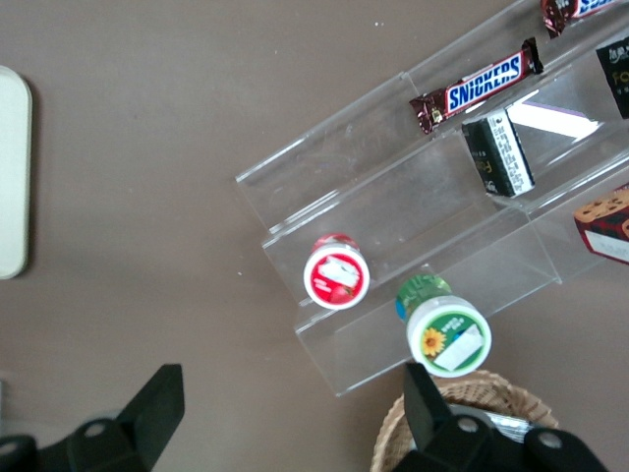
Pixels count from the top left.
If a grasp were aimed at the exact centre of this view, on which side of the green gum would the gripper close, right or left?
a. left
b. right
Answer: a. left
Moving leftward in the image from the red bottle seen at (336, 272), is the gripper heading toward or away from the green gum?
a. away from
b. toward
Answer: a. away from
